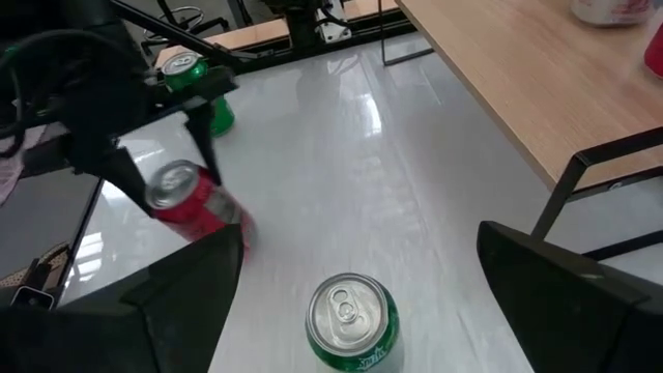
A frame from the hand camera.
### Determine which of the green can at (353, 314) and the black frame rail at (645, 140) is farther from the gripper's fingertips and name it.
black frame rail

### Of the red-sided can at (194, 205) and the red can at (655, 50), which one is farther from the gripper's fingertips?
red can

